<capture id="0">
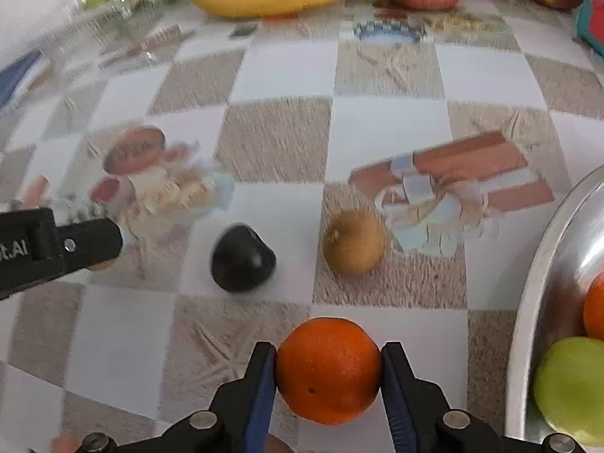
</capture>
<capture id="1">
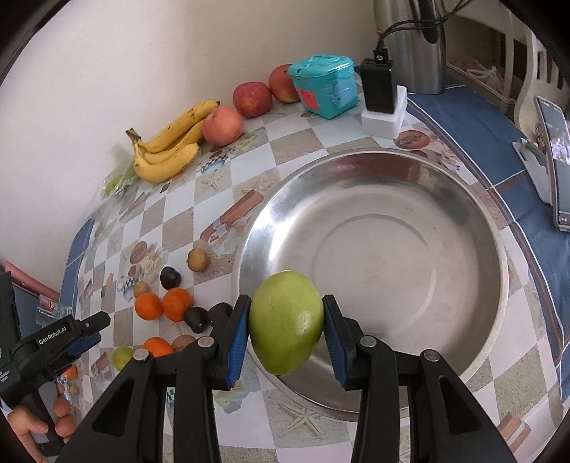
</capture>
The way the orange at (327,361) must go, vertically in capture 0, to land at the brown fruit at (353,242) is up.
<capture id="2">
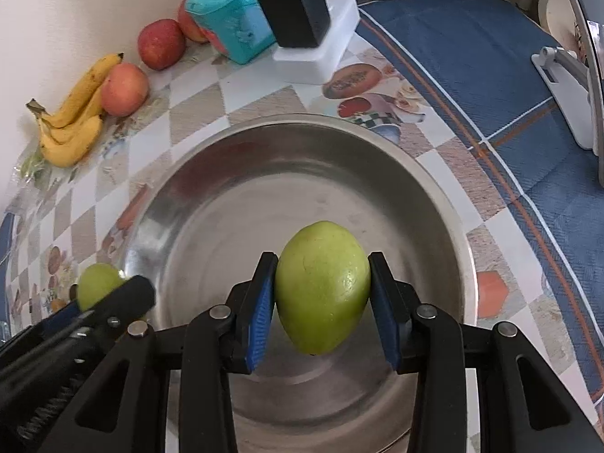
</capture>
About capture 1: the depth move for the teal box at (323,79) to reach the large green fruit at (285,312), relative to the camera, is closer
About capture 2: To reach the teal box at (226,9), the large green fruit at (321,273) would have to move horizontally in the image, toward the left.
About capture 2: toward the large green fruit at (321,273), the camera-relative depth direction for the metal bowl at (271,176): closer
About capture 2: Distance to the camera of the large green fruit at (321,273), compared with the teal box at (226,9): closer.
